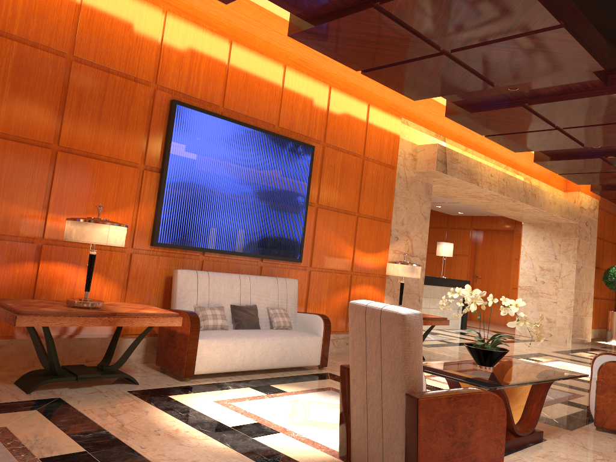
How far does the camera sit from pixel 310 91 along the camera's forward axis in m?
6.65

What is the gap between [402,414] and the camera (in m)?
2.57

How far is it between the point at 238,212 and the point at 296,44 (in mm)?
2258

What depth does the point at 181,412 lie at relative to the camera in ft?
12.2

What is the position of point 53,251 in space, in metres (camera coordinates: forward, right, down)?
(4.52, -2.15, 0.35)

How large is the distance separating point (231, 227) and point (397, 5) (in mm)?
2800

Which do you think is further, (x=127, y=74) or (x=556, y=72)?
(x=556, y=72)

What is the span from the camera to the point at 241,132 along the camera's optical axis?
583cm

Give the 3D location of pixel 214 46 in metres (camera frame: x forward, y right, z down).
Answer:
(5.64, -0.99, -1.73)

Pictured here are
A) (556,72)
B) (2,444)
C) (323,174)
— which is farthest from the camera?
(323,174)

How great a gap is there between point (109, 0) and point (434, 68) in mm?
3222

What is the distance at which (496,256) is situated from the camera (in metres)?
15.4

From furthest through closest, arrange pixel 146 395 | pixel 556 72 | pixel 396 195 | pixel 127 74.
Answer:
1. pixel 396 195
2. pixel 556 72
3. pixel 127 74
4. pixel 146 395

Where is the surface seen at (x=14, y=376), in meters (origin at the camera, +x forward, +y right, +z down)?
(4.17, -2.29, 1.31)

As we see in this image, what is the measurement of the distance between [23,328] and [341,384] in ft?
9.34

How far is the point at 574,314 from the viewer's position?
40.1ft

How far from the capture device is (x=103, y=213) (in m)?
4.81

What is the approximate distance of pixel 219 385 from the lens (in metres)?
4.62

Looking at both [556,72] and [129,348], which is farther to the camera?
[556,72]

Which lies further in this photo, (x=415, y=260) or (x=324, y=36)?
(x=415, y=260)

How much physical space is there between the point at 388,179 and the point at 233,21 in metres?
3.22

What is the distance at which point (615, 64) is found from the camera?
23.0 ft

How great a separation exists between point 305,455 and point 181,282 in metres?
2.39
